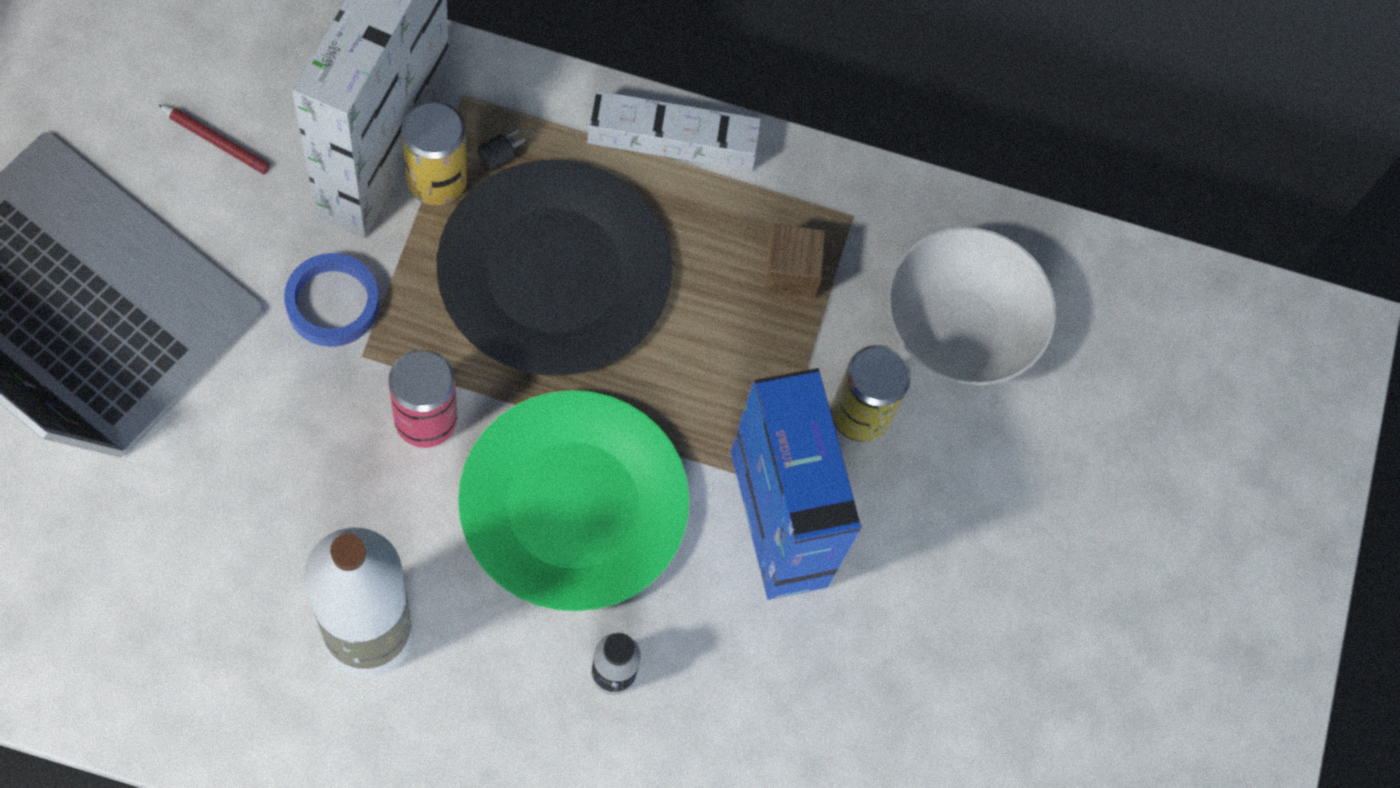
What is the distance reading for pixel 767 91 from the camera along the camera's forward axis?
285.6 centimetres

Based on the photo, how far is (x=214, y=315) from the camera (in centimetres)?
219.9

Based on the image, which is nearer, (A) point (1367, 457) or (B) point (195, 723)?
(B) point (195, 723)

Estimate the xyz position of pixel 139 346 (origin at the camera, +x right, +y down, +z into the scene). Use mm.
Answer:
(-584, -49, 2179)

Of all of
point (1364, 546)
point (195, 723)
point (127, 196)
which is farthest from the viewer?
point (1364, 546)

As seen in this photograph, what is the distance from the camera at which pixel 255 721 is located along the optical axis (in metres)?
2.068

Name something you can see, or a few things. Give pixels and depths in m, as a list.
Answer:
- can [423, 398]: 2.071 m

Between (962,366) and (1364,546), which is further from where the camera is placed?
(1364,546)

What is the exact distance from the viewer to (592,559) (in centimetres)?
215.0

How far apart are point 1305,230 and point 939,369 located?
2.645ft

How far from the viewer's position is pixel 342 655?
6.621ft

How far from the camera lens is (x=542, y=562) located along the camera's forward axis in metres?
2.144

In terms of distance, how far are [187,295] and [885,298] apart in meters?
0.747

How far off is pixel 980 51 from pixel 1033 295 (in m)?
0.473

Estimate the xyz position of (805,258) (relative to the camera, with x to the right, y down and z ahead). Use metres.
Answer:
(0.112, -0.144, 2.231)

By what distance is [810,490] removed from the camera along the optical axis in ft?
6.459

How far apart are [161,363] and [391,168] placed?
1.041 ft

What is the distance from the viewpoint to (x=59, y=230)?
2216 millimetres
